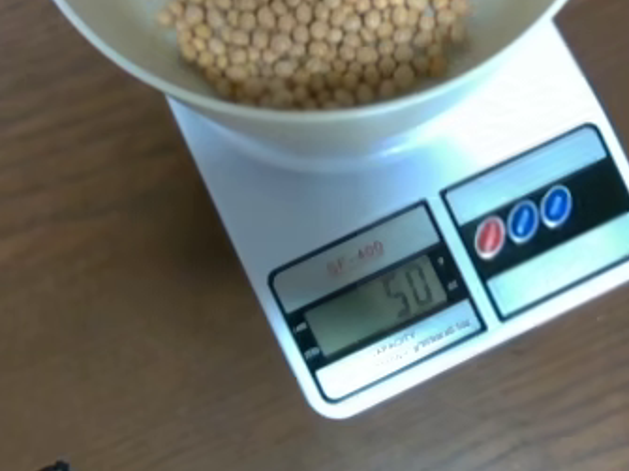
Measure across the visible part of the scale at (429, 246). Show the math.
True span ≈ 15.0 cm
Edge pixels: (245, 266), (597, 103)
Apparent span = √((597 - 245)² + (266 - 103)²) = 388 px
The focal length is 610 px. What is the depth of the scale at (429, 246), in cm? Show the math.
Depth = focal length · true span / apparent span = 610 · 15.0 / 388 = 23.6 cm
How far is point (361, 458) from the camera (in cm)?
24.2
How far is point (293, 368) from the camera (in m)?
0.229
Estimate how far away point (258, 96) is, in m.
0.214
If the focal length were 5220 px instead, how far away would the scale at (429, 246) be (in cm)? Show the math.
Depth = focal length · true span / apparent span = 5220 · 15.0 / 388 = 201.8 cm
